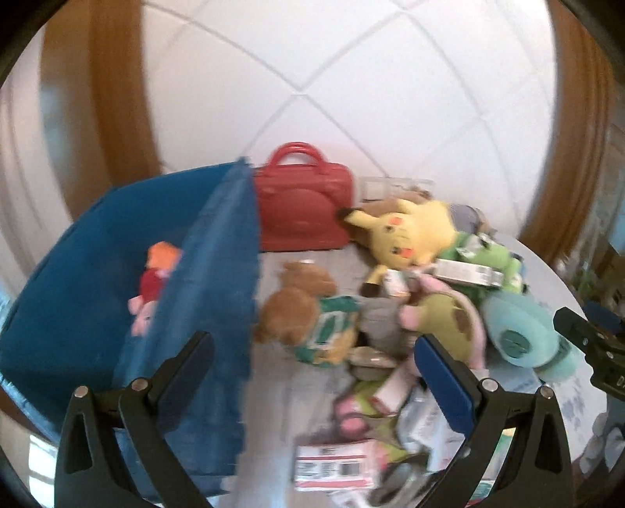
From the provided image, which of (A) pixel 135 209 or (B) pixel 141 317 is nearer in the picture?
(B) pixel 141 317

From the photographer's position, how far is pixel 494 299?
0.323m

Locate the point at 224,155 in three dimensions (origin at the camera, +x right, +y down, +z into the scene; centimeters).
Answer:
(-25.9, -31.8, 61.9)

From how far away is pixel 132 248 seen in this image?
530mm

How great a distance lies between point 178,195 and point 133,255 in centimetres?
22.2

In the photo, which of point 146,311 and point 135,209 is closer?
point 146,311

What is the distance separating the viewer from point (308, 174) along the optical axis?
56.7 centimetres

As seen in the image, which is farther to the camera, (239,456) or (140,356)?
(239,456)

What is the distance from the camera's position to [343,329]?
431 mm

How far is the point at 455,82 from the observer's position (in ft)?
1.556

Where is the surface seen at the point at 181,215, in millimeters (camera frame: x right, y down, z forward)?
(-334, -123, 542)

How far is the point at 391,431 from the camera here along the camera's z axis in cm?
27.9

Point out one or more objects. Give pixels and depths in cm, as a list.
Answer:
- blue fabric bin [218, 273]: 26.6 cm
- brown plush [297, 308]: 42.7 cm
- red handbag [302, 211]: 58.5 cm
- yellow Pikachu plush [406, 231]: 50.9 cm

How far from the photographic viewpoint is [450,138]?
23.66 inches

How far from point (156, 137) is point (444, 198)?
3.191 feet

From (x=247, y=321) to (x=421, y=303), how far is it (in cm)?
28.6

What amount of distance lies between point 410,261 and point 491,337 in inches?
10.17

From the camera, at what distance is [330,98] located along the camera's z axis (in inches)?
21.11
